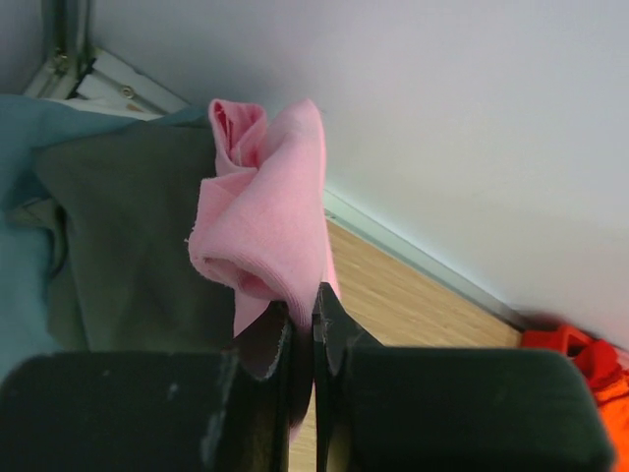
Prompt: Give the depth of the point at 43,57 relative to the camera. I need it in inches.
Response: 14.2 inches or so.

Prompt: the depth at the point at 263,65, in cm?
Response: It's roughly 30.4 centimetres from the lens.

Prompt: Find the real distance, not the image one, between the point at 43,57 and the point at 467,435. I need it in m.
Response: The distance is about 0.466 metres.

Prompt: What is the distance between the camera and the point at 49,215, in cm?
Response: About 23.3 centimetres.

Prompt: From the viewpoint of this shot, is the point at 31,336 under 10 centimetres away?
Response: No.

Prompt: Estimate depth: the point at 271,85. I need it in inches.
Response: The depth is 12.8 inches.

